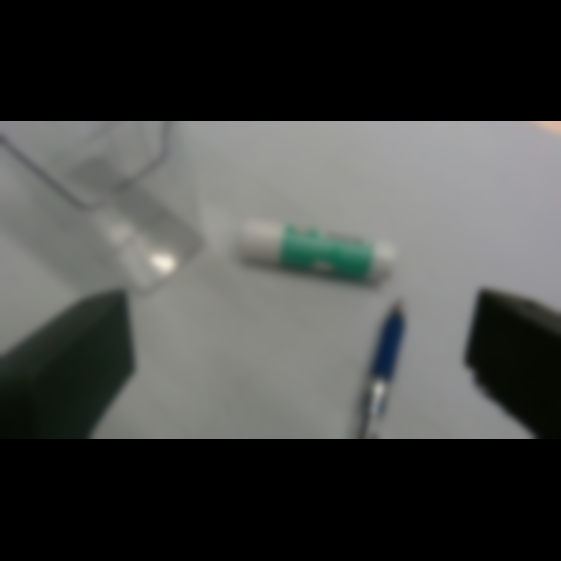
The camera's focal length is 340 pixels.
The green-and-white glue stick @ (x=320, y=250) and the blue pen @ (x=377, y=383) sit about 8.5 centimetres from each other.
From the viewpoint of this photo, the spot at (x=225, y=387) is 19.1 centimetres away.
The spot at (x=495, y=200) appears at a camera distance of 27.5 centimetres.
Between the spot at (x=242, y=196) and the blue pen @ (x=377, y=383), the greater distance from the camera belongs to the spot at (x=242, y=196).
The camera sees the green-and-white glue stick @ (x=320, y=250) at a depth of 21.2 centimetres.
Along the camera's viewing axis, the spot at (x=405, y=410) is 19.4 centimetres out.
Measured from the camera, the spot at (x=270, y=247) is 21.2 centimetres away.
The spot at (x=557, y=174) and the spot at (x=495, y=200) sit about 7.2 centimetres from each other.
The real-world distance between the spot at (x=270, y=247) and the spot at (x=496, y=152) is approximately 23.4 centimetres.
